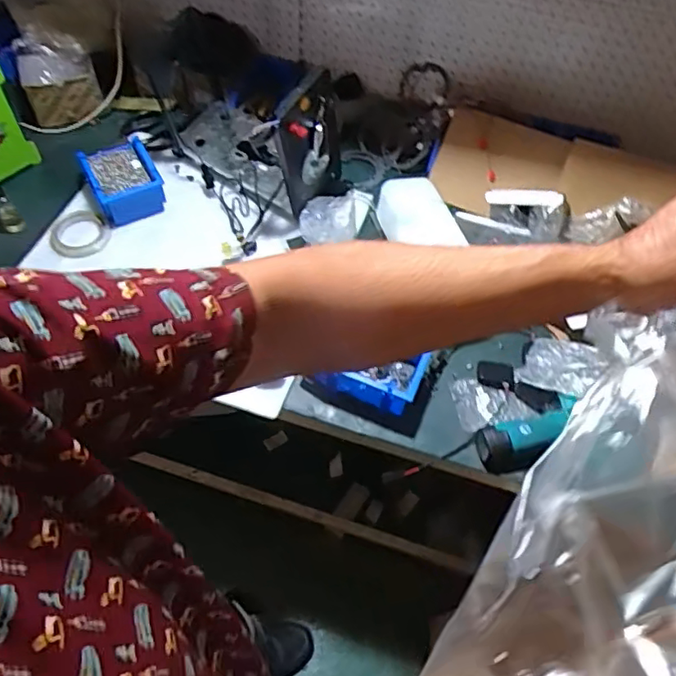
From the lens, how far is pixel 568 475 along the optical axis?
0.384m

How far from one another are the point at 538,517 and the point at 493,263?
6.41 inches

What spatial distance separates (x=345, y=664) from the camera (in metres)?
1.366

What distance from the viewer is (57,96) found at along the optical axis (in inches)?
43.10

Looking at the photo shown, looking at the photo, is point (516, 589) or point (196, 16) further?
point (196, 16)

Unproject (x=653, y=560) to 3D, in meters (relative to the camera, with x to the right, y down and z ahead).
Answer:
(0.197, 0.139, 0.379)

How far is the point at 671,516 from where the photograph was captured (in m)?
0.382

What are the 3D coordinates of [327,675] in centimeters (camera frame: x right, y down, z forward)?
(-2.3, 75.8, 136.3)

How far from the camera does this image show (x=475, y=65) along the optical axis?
46.12 inches

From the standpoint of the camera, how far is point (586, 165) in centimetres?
114.3

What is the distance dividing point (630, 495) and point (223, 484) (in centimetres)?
118.5

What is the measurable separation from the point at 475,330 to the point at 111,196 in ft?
2.613

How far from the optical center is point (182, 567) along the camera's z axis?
0.331 metres

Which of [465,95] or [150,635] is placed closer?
[150,635]

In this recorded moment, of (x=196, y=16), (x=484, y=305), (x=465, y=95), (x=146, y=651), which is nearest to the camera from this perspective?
(x=146, y=651)

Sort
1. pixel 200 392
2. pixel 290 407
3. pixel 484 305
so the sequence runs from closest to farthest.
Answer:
pixel 200 392, pixel 484 305, pixel 290 407

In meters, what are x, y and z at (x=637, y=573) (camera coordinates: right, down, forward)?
(0.186, 0.146, 0.376)

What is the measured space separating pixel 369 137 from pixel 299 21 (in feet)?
0.824

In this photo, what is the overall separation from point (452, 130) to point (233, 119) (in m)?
0.411

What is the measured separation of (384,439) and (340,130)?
672mm

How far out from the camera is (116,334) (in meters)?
0.287

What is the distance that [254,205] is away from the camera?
3.594 ft

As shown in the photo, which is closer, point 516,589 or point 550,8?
point 516,589
